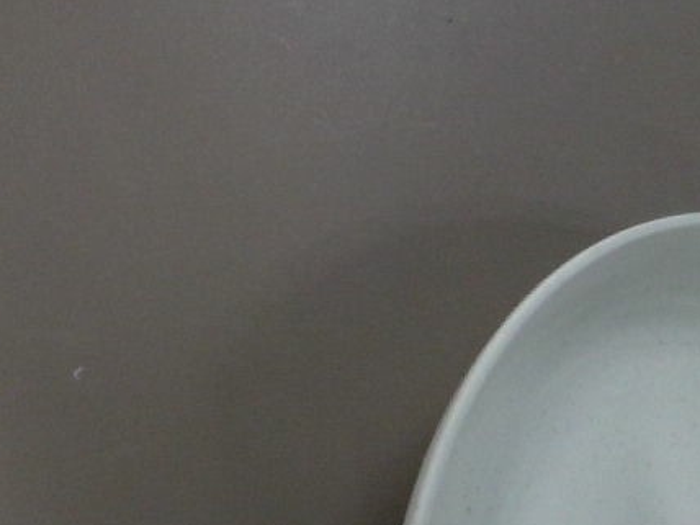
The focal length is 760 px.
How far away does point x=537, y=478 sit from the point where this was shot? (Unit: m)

around 0.180 metres

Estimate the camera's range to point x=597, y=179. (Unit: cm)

around 21.8 centimetres

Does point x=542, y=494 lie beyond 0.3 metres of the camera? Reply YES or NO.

NO

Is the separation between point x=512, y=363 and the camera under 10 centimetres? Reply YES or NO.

NO

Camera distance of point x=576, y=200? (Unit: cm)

around 21.4 centimetres

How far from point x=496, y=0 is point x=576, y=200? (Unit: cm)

around 6.2 centimetres

